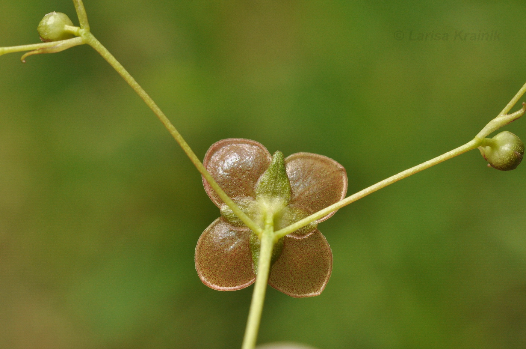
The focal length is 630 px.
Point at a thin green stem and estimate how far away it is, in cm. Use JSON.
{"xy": [377, 186], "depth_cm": 3.4}
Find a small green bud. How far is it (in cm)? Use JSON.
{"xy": [54, 27], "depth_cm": 3.5}
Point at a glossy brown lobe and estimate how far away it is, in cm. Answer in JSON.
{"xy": [315, 181], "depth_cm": 4.0}
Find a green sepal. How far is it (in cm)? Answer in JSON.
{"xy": [274, 181], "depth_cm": 3.9}
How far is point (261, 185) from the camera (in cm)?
3.9
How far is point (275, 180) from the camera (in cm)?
3.9
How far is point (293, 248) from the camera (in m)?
0.040
